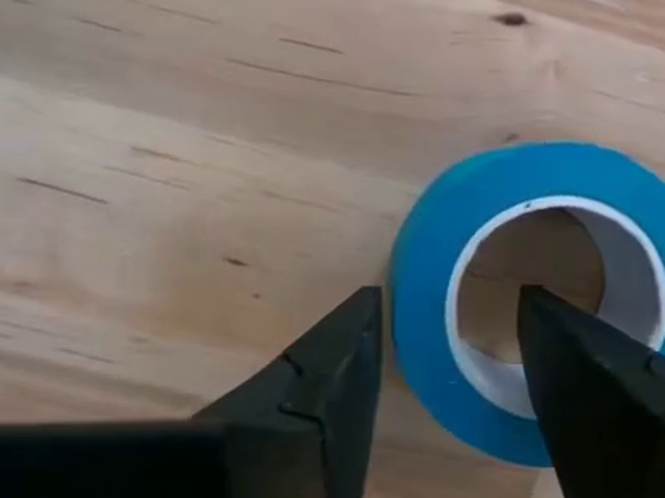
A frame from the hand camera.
Operator: Measure how far the light blue tape roll located at (559, 168) is from the gripper's fingertips. Measure in inches. Use a full sentence.
Robot: From the end effector fingertips to the light blue tape roll located at (559, 168) it is 1.4 in.
